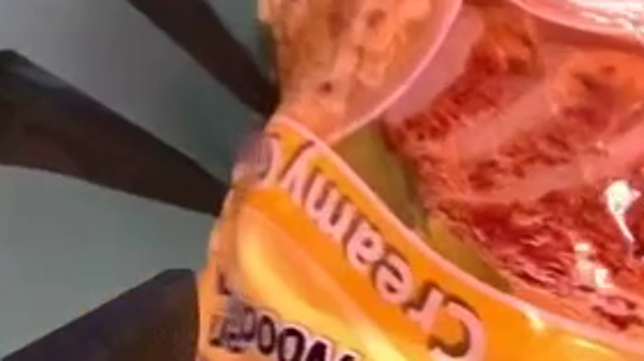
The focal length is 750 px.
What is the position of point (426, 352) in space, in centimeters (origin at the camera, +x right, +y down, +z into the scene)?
(1.3, 2.1, 9.1)

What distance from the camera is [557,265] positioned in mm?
85

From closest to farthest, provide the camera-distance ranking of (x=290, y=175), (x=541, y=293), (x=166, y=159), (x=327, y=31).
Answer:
(x=541, y=293)
(x=290, y=175)
(x=327, y=31)
(x=166, y=159)

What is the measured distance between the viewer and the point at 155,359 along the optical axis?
3.60 inches

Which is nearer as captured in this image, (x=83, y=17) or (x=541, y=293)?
(x=541, y=293)

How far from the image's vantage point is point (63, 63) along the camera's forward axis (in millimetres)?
231

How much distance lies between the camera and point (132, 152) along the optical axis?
175 mm

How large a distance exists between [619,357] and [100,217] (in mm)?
166

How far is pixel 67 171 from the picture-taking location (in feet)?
0.570

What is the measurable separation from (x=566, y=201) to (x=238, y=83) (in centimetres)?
9.9

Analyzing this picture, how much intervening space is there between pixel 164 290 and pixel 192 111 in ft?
0.348

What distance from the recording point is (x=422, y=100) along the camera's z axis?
0.336 ft

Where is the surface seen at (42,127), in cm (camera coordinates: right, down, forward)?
(-6.0, -1.1, 16.7)

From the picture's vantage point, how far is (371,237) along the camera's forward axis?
0.333ft

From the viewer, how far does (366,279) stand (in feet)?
0.329

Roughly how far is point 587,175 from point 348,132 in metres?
0.039

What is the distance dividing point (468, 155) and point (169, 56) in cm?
12.9

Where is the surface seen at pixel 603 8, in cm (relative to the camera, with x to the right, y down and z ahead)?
(3.3, -2.0, 8.5)

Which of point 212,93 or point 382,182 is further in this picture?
point 212,93

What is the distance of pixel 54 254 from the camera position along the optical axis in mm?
224

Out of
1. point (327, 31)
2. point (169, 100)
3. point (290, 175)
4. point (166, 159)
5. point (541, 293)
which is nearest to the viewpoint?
point (541, 293)

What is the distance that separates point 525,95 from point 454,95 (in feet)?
0.036

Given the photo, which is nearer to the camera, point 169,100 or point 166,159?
point 166,159
